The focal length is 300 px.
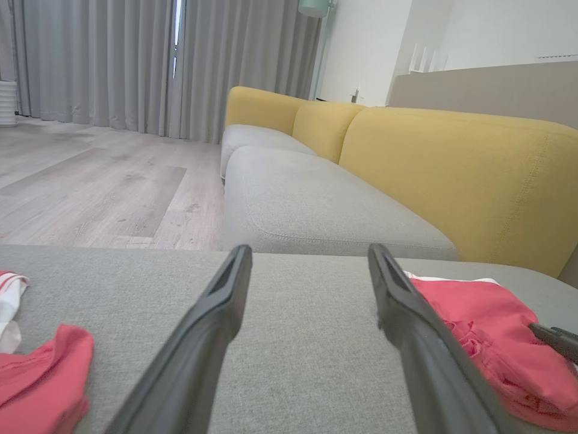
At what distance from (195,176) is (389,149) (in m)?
1.356

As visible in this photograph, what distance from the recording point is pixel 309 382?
0.219 m

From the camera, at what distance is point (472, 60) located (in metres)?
1.548

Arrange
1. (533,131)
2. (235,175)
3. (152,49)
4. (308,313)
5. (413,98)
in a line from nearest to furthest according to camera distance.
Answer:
(308,313), (533,131), (235,175), (413,98), (152,49)

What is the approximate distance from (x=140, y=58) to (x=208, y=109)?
792 mm

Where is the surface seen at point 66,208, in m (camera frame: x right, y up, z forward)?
(-0.939, 0.034, 1.283)

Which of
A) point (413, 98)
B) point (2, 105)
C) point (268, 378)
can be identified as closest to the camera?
point (268, 378)

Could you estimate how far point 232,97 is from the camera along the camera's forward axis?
2663 millimetres

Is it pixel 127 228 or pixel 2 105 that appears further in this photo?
pixel 2 105

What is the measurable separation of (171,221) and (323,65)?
255.5 centimetres

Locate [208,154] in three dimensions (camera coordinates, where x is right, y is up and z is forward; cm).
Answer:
(-75.4, 58.2, 284.3)

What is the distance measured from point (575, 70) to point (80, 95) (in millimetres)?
3837

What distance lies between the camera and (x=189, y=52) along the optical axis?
3181 mm

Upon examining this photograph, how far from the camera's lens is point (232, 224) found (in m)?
0.772

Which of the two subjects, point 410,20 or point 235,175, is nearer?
point 235,175

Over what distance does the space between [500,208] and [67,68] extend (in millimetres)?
3845

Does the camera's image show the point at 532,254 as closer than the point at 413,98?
Yes

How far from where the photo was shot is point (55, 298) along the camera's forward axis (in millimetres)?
271

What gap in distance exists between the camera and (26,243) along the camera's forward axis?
3.275ft

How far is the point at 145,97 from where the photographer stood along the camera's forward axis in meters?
3.237

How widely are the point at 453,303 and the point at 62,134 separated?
3.164 m

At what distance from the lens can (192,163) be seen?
2452mm

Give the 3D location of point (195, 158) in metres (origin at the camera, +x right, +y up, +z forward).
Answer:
(-0.793, 0.496, 2.602)
